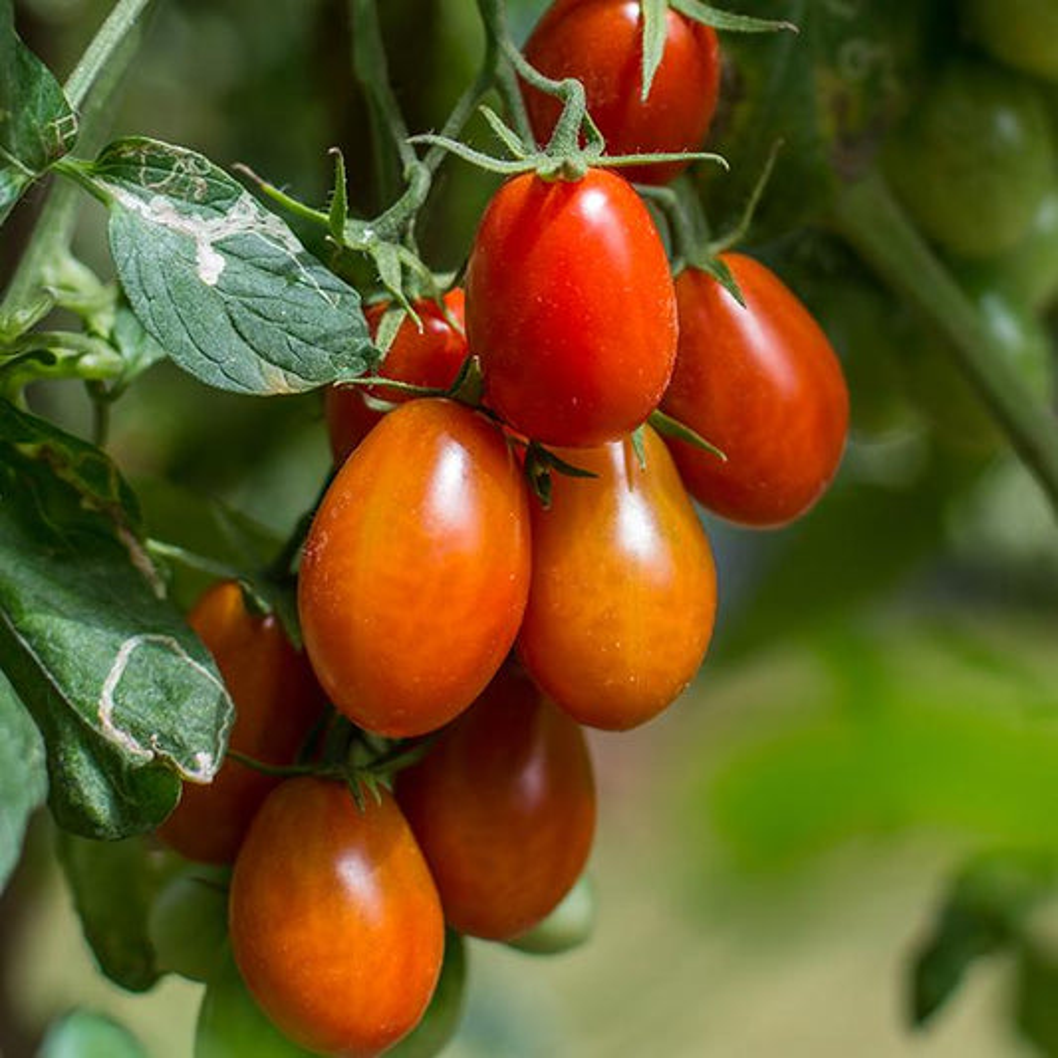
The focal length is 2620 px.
**Question:** Pick the nearer of the spot at pixel (566, 836) and the tomato located at (417, 568).
**Answer:** the tomato located at (417, 568)

**Question:** Looking at this photo, what's the depth of the spot at pixel (326, 630)?
**Answer:** approx. 12.5 inches

**Question:** What's nearer the camera in this picture, the tomato leaf located at (225, 276) or the green tomato located at (975, 159)?
**Answer:** the tomato leaf

**Question:** 20 inches: is the spot at pixel (336, 618) farther than that from the camera? (yes/no)
**Answer:** no

